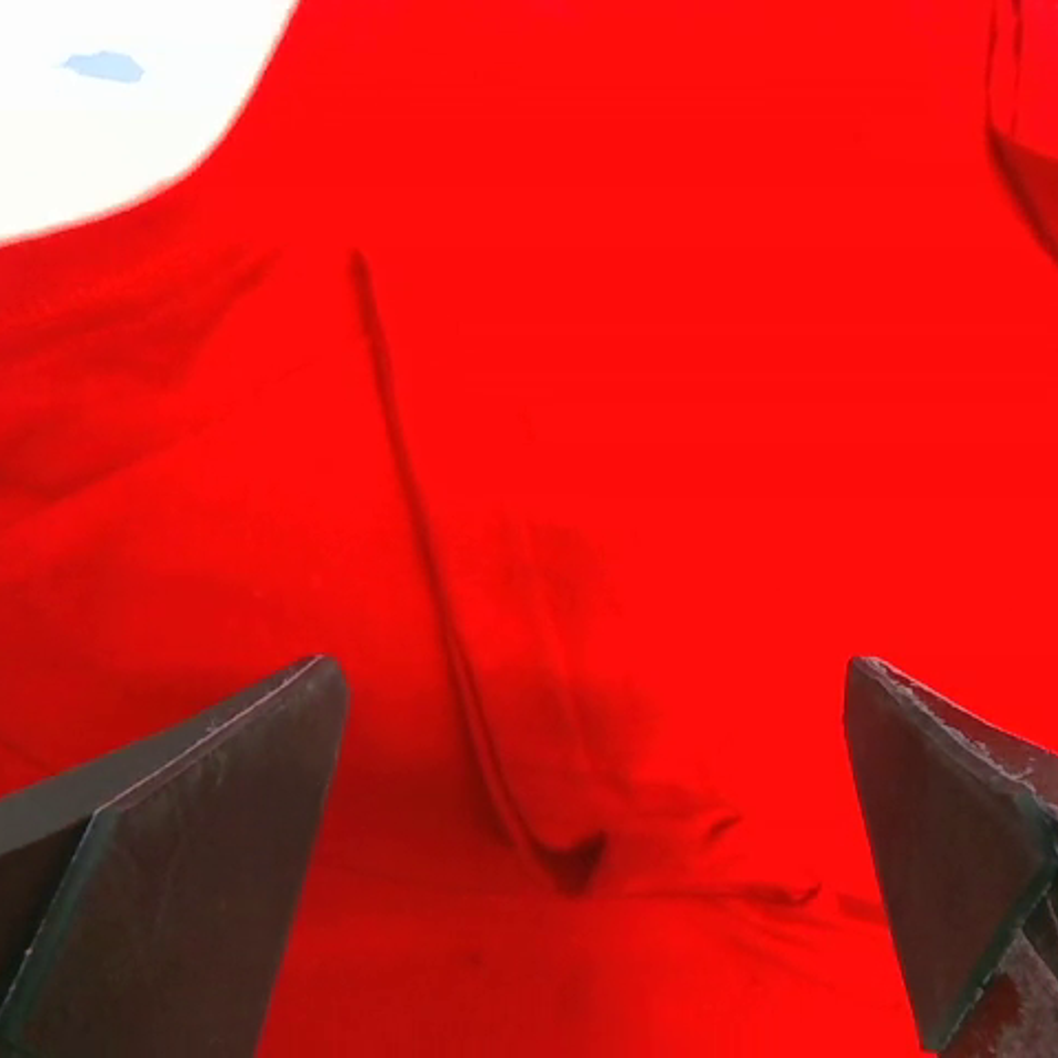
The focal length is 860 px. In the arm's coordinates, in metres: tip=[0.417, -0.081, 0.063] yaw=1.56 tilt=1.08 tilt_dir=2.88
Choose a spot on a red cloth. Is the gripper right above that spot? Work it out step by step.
Red cloth: pixel (602, 369)
Spot straight below the gripper: (496, 681)
Offset right in the picture ~ 0.025 m
Offset up in the picture ~ 0.080 m
Picture right, in the arm's axes = (cos(yaw), sin(yaw)) = (cos(1.56), sin(1.56)) = (0.011, 1.000)
Picture up, in the arm's axes = (-sin(yaw), cos(yaw)) = (-1.000, 0.011)
Move = offset right * picture right + offset up * picture up = 0.025 * (0.011, 1.000) + 0.080 * (-1.000, 0.011) = (-0.080, 0.026) m
Goal = tip + move = (0.417, -0.081) + (-0.080, 0.026) = (0.337, -0.055) m
Length of the move = sqrt((-0.080)**2 + 0.026**2) = 0.084 m
Lined up (within 0.02 m)? 0.084 >= 0.02, so no
